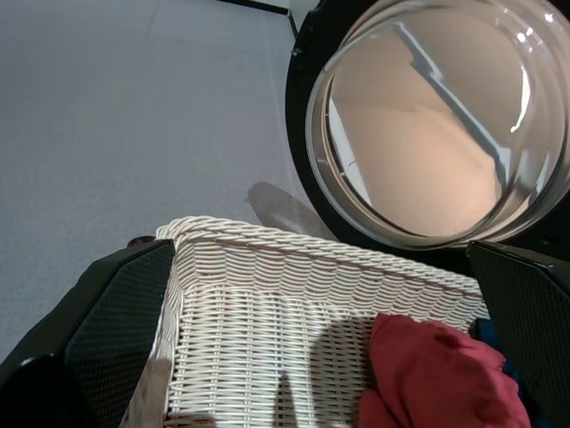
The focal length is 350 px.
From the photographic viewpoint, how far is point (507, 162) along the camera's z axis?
0.327 metres

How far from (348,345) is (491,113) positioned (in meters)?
0.247

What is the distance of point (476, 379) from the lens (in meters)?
0.241

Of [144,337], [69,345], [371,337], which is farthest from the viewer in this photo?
[371,337]

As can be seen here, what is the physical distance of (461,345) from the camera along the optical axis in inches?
10.45

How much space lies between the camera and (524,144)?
12.36 inches

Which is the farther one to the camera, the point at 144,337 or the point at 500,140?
the point at 500,140

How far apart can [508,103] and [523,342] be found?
11.65 inches

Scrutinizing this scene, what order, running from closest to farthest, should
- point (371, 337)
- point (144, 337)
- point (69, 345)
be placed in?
point (69, 345)
point (144, 337)
point (371, 337)

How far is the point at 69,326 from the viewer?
65mm

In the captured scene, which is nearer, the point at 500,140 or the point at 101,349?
the point at 101,349

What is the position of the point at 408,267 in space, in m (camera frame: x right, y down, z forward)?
(0.100, 0.040, 0.273)

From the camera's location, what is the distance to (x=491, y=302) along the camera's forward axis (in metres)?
0.098

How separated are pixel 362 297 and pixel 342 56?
0.265 meters

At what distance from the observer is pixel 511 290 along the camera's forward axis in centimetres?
8.9

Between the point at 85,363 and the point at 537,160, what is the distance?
376 millimetres

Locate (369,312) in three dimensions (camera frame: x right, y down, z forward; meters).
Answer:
(0.074, 0.081, 0.295)

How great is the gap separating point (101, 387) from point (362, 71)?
384 millimetres

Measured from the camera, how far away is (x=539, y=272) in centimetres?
8.0

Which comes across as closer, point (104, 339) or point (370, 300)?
point (104, 339)

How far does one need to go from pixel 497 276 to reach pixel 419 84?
303 millimetres

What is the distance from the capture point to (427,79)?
34.0 cm

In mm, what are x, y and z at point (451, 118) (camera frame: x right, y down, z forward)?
(167, -98, 340)
